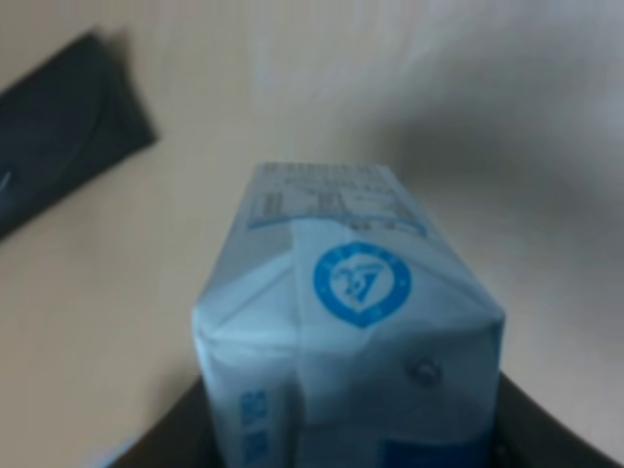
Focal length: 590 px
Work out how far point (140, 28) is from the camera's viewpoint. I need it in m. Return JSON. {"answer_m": 0.389}
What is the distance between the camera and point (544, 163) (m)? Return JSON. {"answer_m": 0.375}
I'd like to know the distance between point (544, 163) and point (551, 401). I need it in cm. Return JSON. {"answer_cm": 14.5}
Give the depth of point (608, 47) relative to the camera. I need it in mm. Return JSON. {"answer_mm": 377}
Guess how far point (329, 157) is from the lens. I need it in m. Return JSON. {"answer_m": 0.377}
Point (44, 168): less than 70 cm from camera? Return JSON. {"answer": true}
